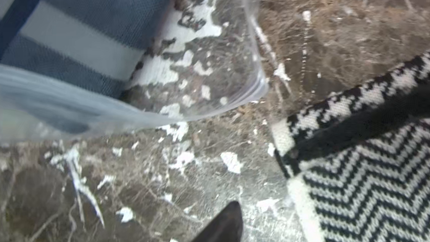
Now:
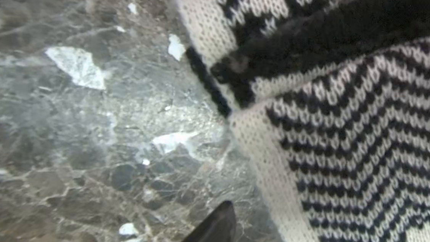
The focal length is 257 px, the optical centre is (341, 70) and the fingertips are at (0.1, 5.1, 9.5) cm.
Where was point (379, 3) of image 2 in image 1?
[362, 117]
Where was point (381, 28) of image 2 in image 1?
[364, 130]
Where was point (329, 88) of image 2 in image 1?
[332, 163]
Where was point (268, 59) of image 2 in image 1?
[307, 151]
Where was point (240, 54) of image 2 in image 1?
[295, 149]
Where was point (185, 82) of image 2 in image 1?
[273, 168]
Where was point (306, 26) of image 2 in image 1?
[325, 132]
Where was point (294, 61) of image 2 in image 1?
[319, 151]
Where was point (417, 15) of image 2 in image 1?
[386, 121]
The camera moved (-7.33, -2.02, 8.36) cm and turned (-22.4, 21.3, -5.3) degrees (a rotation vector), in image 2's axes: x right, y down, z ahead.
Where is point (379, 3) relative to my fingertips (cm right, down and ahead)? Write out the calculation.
In image 1: (362, 117)
Lens distortion: small
With the camera's turn undone = (362, 117) rotated by (22.4, -21.3, 5.3) degrees = (263, 11)
Shift in x = 263 − 379 = -116 px
Pixels from centre = 263 − 341 = -78 px
Depth = (focal length × move right − pixels from centre × move ahead) / shift = (257 × (-7.33) − (-78) × 8.36) / (-116) = (-1883.81 − (-652.08)) / (-116) = -1231.73 / (-116) = 10.6 cm
Right of the camera ≈ 1.6 cm
Down from the camera ≈ -2.6 cm
From the fingertips = (right, down, depth) − fingertips = (1.6, -2.6, 10.6) − (0.1, 5.1, 9.5) = (1.5, -7.7, 1.1) cm
Is that point where the fingertips would close? no
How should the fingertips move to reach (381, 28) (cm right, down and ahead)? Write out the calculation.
In image 1: (364, 130)
Lens distortion: small
With the camera's turn undone = (364, 130) rotated by (22.4, -21.3, 5.3) degrees = (265, 25)
Shift in x = 265 − 381 = -116 px
Pixels from centre = 265 − 341 = -76 px
Depth = (focal length × move right − pixels from centre × move ahead) / shift = (257 × (-7.33) − (-76) × 8.36) / (-116) = (-1883.81 − (-635.36)) / (-116) = -1248.45 / (-116) = 10.8 cm
Right of the camera ≈ 1.7 cm
Down from the camera ≈ -1.6 cm
From the fingertips = (right, down, depth) − fingertips = (1.7, -1.6, 10.8) − (0.1, 5.1, 9.5) = (1.6, -6.7, 1.3) cm
Is that point where the fingertips would close? no
